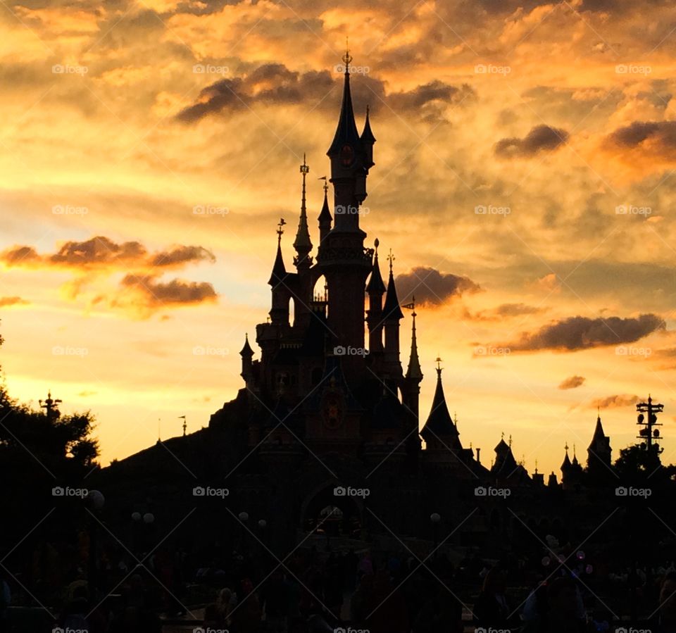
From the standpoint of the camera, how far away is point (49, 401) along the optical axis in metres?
66.7

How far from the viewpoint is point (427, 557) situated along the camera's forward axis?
58.0 m

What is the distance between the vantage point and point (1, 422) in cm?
4728

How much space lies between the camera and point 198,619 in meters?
32.7

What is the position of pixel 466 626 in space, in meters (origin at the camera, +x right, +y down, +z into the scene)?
(2.89, 6.97, 33.47)

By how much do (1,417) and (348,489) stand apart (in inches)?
1350

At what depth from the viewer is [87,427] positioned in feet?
186

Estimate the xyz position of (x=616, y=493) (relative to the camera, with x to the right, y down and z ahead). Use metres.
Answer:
(11.30, 7.20, 60.31)

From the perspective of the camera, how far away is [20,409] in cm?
5462

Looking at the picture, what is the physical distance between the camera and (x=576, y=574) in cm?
3303

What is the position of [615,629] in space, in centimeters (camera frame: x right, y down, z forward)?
(498, 562, 2672)

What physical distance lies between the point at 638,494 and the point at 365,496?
40582 millimetres

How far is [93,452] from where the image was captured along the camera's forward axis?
185ft

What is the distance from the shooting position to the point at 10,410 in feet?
163
